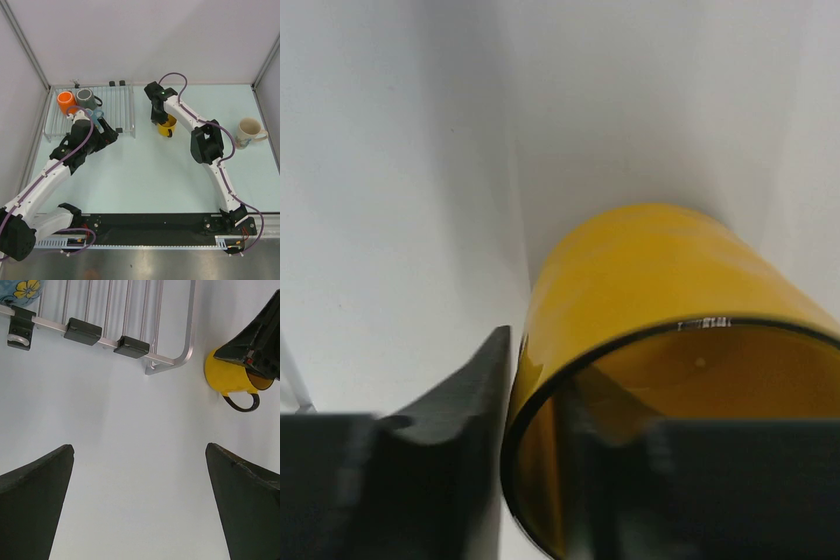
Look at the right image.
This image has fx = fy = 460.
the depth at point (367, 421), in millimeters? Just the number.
36

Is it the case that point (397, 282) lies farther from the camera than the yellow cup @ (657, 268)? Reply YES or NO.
YES

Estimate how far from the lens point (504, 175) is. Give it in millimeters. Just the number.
155

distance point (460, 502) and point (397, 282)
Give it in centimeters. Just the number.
13.0

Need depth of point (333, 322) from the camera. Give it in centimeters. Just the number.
18.3

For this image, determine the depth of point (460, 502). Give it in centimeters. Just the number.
5.8

